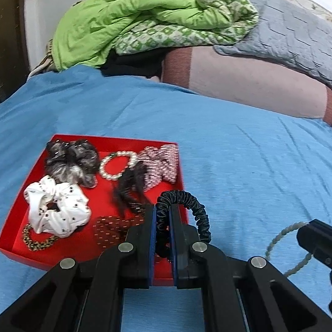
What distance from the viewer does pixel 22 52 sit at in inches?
27.58

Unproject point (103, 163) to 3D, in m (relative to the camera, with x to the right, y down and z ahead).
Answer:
(-0.106, -0.004, 0.309)

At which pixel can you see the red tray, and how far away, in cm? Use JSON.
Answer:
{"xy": [10, 241], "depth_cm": 16.9}

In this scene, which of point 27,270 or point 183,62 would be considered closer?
point 27,270

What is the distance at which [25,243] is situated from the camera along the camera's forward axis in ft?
0.578

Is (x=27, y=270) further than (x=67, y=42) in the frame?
No

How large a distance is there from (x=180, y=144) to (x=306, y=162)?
0.340 m

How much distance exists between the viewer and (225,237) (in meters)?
0.243

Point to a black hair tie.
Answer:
(189, 210)

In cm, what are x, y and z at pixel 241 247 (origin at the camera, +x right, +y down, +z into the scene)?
(10.5, 11.4, 23.0)

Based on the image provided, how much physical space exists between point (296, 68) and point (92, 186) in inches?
32.27

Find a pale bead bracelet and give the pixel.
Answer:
(283, 244)

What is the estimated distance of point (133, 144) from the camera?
0.332 metres

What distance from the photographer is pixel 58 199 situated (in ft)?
0.672

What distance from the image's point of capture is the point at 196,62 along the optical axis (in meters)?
0.587

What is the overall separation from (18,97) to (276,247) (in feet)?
2.594

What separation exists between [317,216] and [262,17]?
2.266ft

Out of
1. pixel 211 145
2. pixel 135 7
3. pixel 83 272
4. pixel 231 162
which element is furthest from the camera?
pixel 135 7

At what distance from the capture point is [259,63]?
1.856 feet

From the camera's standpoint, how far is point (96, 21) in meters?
0.517
